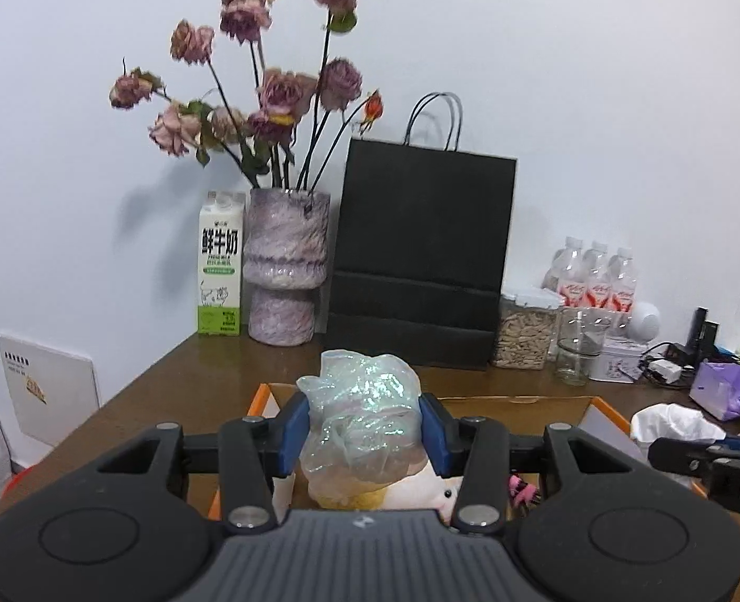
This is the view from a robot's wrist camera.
Estimate the camera's range to the point at [289, 221]. A rough figure will do. Write numbers in words.
Five hundred fifty-two millimetres.

Which is the far one, the point at [270, 240] or the point at [490, 450]?
The point at [270, 240].

From this vantage point, how far off is the point at [592, 45]? A rough figure will do. Write numbers in words.
Five hundred sixty-six millimetres.

Does the point at [206, 220] or the point at [191, 133] sit farther from the camera?
The point at [206, 220].

Give an estimate of the distance between the point at [270, 240] and the point at [289, 221]. A rough figure will do. Write numbers in words.
Forty millimetres.

How far off is the point at [301, 311] from whoever took this picture? A rough figure will do. Write numbers in words.
Six hundred nine millimetres.

Work out how far the point at [206, 220] is from the point at [490, 450]. A rough figure will do. Write numbers in words.
Five hundred ninety-one millimetres.

